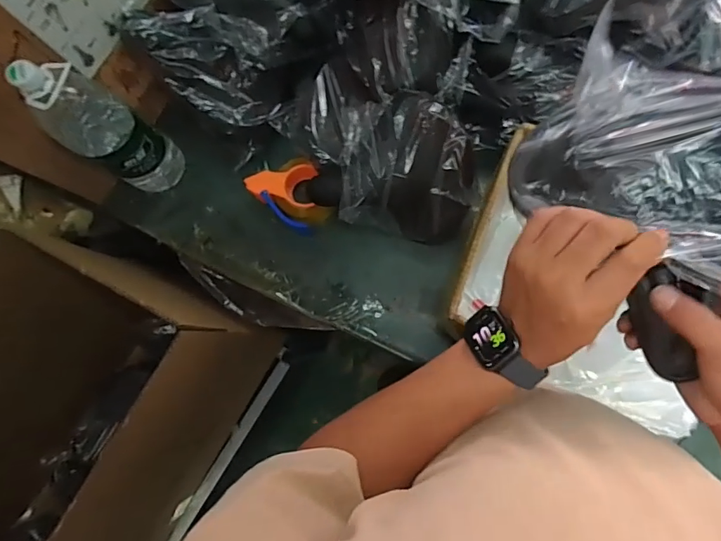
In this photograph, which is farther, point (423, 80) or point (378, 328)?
point (378, 328)

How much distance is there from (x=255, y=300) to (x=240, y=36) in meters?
0.46

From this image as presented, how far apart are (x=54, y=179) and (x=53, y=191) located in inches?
1.19

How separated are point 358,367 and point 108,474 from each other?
2.985ft

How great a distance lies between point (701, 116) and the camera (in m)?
0.35

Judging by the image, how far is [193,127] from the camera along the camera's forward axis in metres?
0.87

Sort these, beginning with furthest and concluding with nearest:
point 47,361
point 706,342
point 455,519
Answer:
point 47,361 → point 706,342 → point 455,519

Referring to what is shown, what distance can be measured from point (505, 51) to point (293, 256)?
1.602ft

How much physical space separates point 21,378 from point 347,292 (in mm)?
575

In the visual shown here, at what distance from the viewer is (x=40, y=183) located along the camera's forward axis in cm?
81.6

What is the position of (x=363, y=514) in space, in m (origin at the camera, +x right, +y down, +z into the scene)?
(0.004, 0.142, 0.287)

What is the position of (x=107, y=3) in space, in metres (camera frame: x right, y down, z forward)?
(-0.353, -0.381, 0.716)

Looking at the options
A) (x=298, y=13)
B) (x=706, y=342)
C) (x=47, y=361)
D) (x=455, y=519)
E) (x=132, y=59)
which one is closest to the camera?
(x=455, y=519)

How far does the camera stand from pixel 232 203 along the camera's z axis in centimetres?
88.5

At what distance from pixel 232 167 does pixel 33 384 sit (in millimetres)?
523

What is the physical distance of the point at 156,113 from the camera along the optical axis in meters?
0.87

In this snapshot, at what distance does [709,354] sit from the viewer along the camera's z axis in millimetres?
342

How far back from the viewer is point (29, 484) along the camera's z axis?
1.02 meters

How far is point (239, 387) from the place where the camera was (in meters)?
1.00

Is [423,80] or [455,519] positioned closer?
[455,519]

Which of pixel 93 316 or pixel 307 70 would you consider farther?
pixel 93 316

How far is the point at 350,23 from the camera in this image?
2.669ft

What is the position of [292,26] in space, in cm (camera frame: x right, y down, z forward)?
(-9.9, -36.8, 72.2)
